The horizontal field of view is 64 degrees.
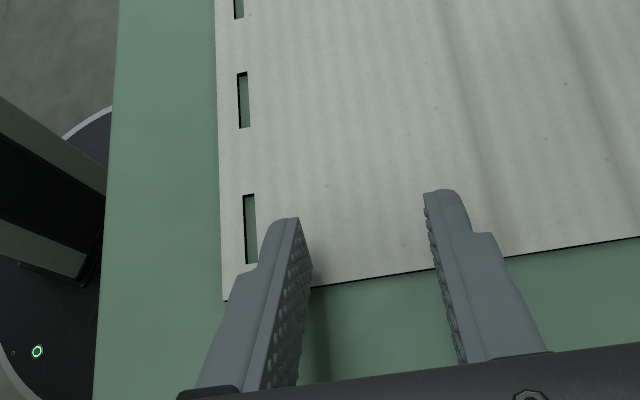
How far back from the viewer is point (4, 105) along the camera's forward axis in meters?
0.626

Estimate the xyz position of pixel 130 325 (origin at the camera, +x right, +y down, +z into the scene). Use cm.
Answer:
(-7.2, 4.7, 19.2)

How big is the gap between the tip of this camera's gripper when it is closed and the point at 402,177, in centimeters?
3.3

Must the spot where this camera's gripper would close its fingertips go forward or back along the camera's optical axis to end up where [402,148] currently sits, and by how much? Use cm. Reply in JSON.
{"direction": "forward", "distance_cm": 2.7}

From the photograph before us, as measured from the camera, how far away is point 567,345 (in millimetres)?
157

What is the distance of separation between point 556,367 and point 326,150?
0.452 ft

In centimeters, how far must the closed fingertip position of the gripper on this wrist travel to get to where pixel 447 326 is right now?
4.2

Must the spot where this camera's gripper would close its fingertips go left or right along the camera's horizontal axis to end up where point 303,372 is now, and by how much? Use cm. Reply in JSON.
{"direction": "left", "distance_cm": 2.0}

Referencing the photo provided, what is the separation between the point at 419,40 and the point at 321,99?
0.046 meters

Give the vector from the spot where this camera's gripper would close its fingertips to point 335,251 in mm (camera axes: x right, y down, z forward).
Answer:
(-9, 8, 18)

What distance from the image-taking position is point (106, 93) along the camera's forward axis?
1325 millimetres

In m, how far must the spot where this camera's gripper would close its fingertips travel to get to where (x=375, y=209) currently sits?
0.022

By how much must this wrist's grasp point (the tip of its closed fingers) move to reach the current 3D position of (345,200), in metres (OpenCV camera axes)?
(-0.005, -0.010, 0.024)

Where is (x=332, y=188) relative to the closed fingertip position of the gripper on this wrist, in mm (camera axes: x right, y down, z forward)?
(-10, -14, 27)

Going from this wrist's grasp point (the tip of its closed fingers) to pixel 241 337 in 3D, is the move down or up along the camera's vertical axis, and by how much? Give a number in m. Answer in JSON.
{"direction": "down", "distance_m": 0.020}

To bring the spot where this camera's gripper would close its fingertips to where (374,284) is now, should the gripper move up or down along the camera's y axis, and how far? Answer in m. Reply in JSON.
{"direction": "down", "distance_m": 0.019}

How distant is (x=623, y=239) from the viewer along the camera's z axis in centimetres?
16.3

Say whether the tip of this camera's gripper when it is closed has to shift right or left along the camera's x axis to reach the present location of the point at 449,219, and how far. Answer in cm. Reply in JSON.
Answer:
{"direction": "right", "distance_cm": 2.0}

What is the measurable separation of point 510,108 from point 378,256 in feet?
0.240

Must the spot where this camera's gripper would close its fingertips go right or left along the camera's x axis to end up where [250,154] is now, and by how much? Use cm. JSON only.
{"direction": "left", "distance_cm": 4.3}
